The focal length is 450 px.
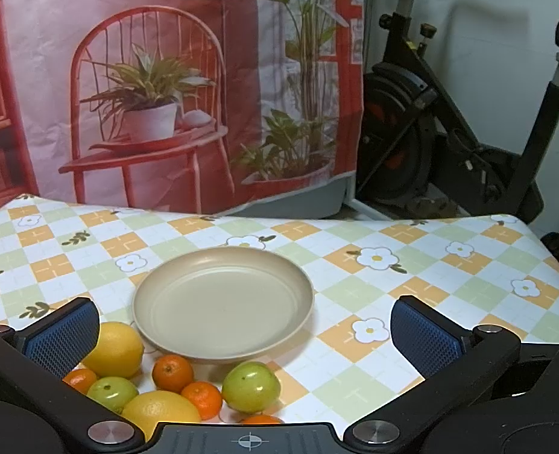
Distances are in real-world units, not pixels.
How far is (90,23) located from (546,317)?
1.018m

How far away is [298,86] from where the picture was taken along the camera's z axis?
4.236 feet

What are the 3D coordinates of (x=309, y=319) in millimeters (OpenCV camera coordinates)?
(34, 101, 489)

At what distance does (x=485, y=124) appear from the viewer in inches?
57.86

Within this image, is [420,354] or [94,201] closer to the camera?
[420,354]

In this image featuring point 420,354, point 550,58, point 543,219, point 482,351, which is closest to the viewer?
point 482,351

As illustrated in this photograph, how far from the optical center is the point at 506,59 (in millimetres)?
1318

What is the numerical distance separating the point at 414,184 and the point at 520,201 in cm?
40.7

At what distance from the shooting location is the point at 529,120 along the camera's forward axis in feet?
4.315

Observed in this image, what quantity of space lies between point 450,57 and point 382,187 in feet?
1.835

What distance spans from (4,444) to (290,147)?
1343 mm

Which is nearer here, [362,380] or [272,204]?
[362,380]

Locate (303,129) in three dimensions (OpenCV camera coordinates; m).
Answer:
(0.076, -0.298, 1.367)

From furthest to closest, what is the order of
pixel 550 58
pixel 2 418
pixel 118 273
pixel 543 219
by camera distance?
pixel 543 219, pixel 550 58, pixel 118 273, pixel 2 418

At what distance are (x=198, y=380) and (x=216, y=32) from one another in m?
0.927

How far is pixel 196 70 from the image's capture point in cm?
108.5

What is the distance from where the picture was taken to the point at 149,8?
942 mm

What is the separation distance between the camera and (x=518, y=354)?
0.084m

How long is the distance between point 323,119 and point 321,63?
0.596ft

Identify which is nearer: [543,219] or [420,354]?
[420,354]

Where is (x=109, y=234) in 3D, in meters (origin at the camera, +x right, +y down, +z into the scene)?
(-0.256, 0.013, 0.647)

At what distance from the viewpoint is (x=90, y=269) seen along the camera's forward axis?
0.568 metres

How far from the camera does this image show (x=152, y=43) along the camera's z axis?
985mm
